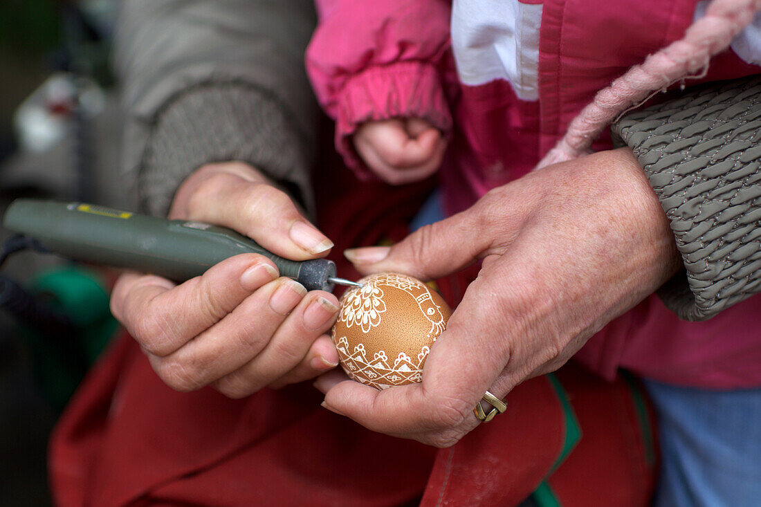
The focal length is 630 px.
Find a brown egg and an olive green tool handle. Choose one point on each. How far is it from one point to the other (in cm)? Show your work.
Brown egg: at (388, 329), depth: about 23.2 cm
Olive green tool handle: at (147, 242), depth: about 25.3 cm
Difference across the image: about 10.1 cm
Depth difference = 25.3 - 23.2 = 2.1 cm
Straight-line distance = sqrt(difference across the image^2 + depth difference^2) = sqrt(10.1^2 + 2.1^2) = 10.3 cm
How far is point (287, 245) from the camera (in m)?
0.240
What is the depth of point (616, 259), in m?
0.211
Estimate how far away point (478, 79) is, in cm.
25.1
